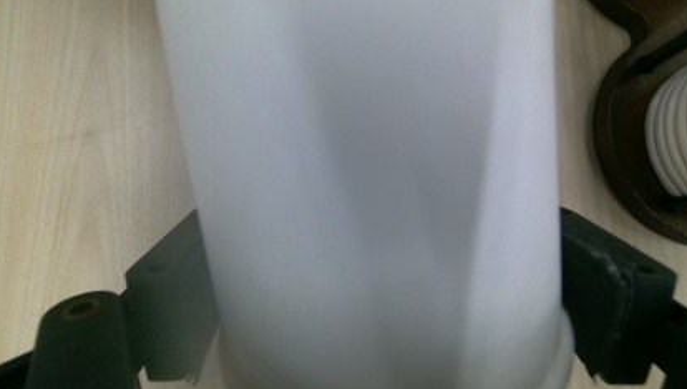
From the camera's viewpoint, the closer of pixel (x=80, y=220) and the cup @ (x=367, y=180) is the cup @ (x=367, y=180).
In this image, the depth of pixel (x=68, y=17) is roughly 175 millimetres.
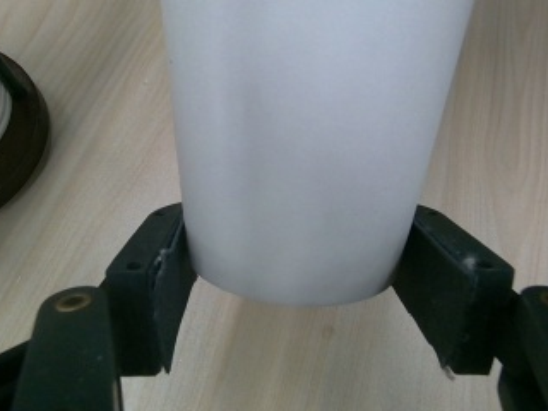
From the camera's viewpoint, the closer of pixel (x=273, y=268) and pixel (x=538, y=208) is pixel (x=273, y=268).
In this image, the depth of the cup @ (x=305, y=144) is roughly 61 millimetres.
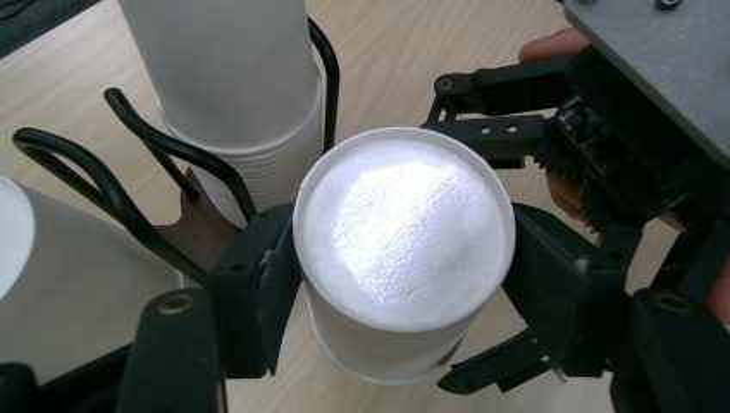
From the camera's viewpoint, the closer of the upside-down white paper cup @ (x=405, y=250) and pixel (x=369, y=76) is the upside-down white paper cup @ (x=405, y=250).
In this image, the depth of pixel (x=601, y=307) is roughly 67 millimetres.
